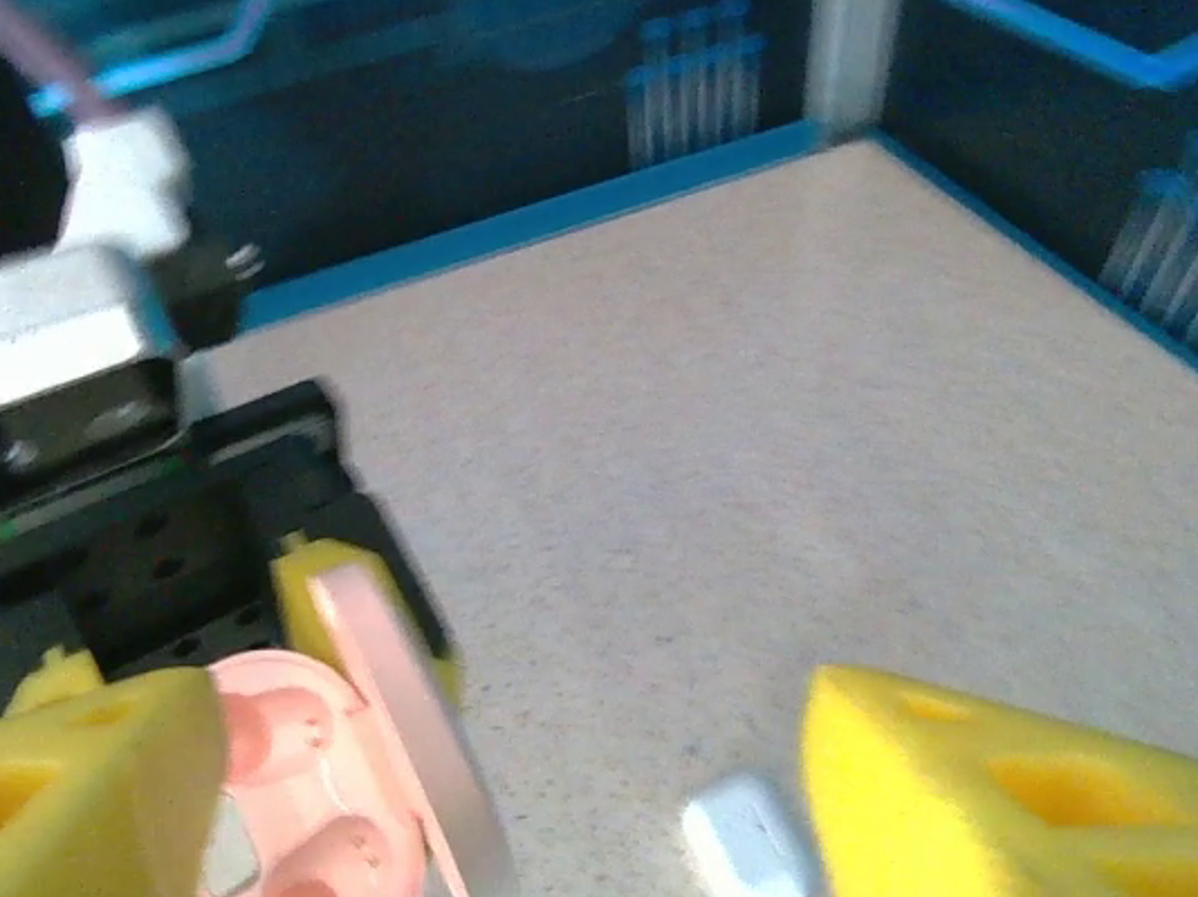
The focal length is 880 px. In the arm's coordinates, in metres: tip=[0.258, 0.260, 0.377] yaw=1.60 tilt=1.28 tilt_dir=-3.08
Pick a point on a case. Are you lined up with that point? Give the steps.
Case: at (306, 803)
Where the gripper would land if lowered straight down: below the picture
Offset right in the picture ≈ -0.043 m
Offset up in the picture ≈ 0.016 m
Picture right, in the arm's axes = (cos(yaw), sin(yaw)) = (cos(1.60), sin(1.60)) = (-0.029, 1.000)
Picture up, in the arm's axes = (-sin(yaw), cos(yaw)) = (-1.000, -0.029)
Move = offset right × picture right + offset up × picture up = -0.043 × (-0.029, 1.000) + 0.016 × (-1.000, -0.029) = (-0.015, -0.043) m
Goal = tip + move = (0.258, 0.260) + (-0.015, -0.043) = (0.243, 0.217) m
Distance to move = √((-0.015)² + (-0.043)²) = 0.046 m
Lined up (within 0.02 m)? 0.046 ≥ 0.02, so no
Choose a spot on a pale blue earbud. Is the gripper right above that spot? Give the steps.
Pale blue earbud: at (748, 837)
Where the gripper would land if lowered straight down: below the picture
Offset right in the picture ≈ 0.070 m
Offset up in the picture ≈ 0.105 m
Picture right, in the arm's axes = (cos(yaw), sin(yaw)) = (cos(1.60), sin(1.60)) = (-0.029, 1.000)
Picture up, in the arm's axes = (-sin(yaw), cos(yaw)) = (-1.000, -0.029)
Move = offset right × picture right + offset up × picture up = 0.070 × (-0.029, 1.000) + 0.105 × (-1.000, -0.029) = (-0.107, 0.067) m
Goal = tip + move = (0.258, 0.260) + (-0.107, 0.067) = (0.151, 0.327) m
Distance to move = √((-0.107)² + 0.067²) = 0.126 m
Lined up (within 0.02 m)? 0.126 ≥ 0.02, so no
